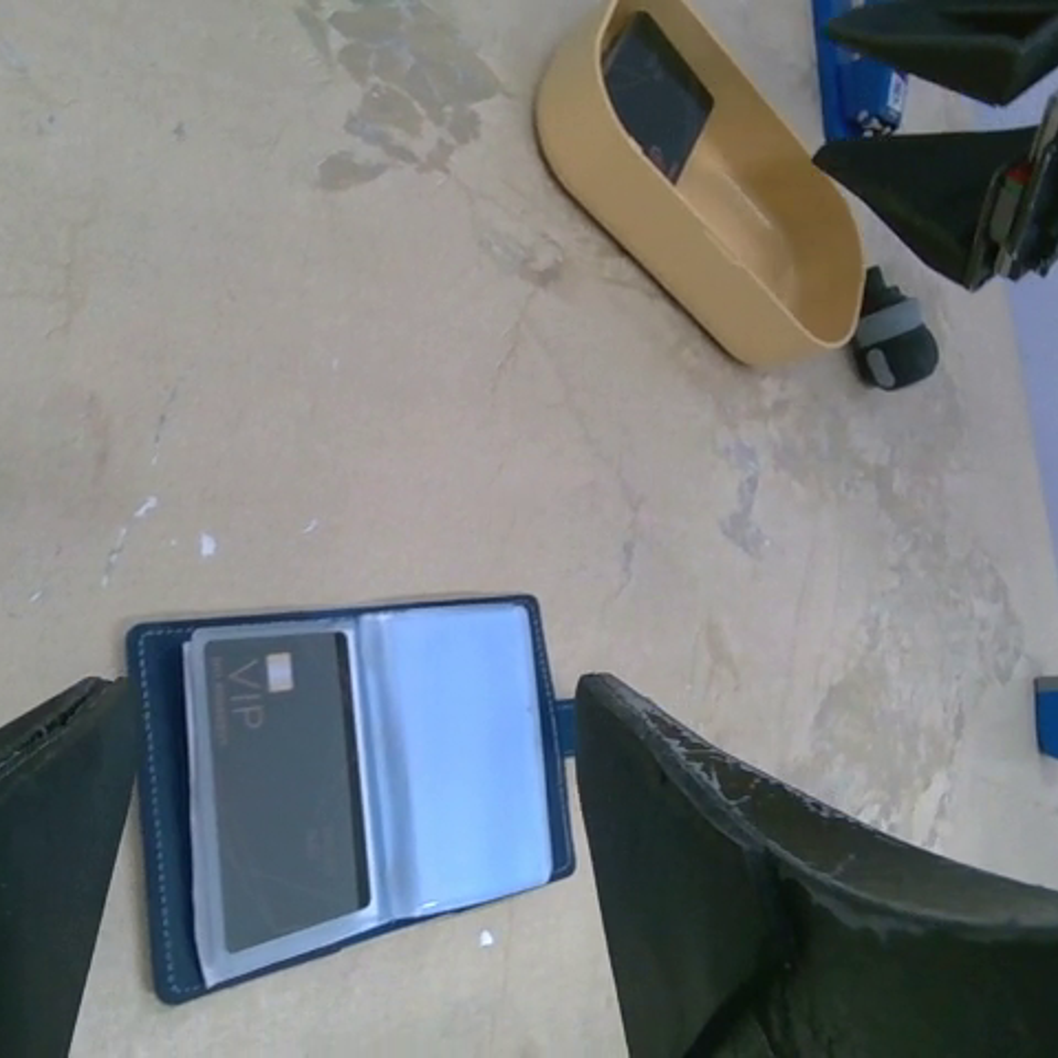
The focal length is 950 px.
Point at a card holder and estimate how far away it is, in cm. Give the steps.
Position in the image: (461, 737)
Endpoints: (343, 610), (368, 935)
Size in the image = √((368 − 343)² + (935 − 610)²) = 326 px
Actual size ≈ 10.0 cm
Distance from the camera = focal length × actual size ÷ size in the image = 950 × 10.0 ÷ 326 = 29.1 cm
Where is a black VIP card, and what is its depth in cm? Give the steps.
Position in the image: (281, 699)
Endpoints: (274, 636), (298, 931)
Size in the image = √((298 − 274)² + (931 − 636)²) = 296 px
Actual size ≈ 8.5 cm
Distance from the camera = focal length × actual size ÷ size in the image = 950 × 8.5 ÷ 296 = 27.3 cm
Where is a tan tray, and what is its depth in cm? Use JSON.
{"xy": [735, 258], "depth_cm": 40.2}
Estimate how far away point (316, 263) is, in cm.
33.0
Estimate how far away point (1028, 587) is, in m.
0.613
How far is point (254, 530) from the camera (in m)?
0.298
